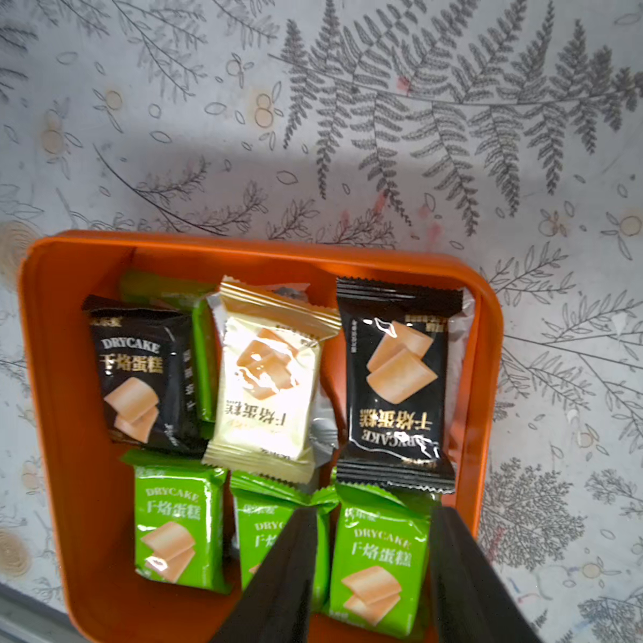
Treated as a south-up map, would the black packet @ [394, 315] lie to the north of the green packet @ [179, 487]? no
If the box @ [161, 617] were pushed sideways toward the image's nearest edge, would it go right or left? left
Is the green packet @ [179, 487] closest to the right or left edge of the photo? left
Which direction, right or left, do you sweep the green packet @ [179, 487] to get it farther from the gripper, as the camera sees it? left
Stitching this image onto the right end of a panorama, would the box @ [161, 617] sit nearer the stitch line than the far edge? yes
